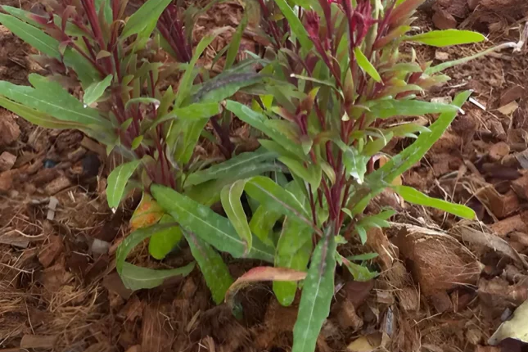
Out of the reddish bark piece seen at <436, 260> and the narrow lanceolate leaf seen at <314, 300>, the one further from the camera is the reddish bark piece.
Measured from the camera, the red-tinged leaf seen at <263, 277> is 428 mm away.
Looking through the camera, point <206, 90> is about 437 mm away.
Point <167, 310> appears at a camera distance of 492 mm.
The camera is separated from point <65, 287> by 508 mm.
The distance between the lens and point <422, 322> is 492 mm.
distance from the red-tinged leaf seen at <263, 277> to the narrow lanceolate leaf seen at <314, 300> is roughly 28 mm
